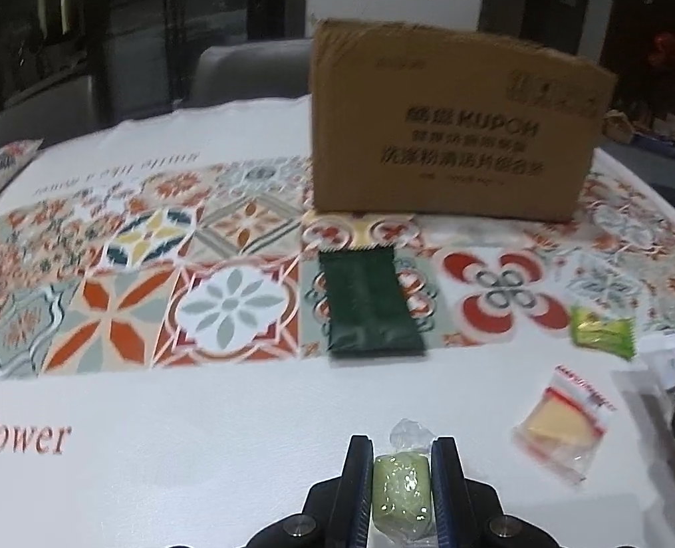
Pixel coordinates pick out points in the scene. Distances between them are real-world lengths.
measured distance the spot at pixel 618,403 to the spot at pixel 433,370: 112 mm
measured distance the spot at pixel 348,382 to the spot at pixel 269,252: 130 mm
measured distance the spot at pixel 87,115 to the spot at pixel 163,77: 799 mm
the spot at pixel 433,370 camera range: 209 mm
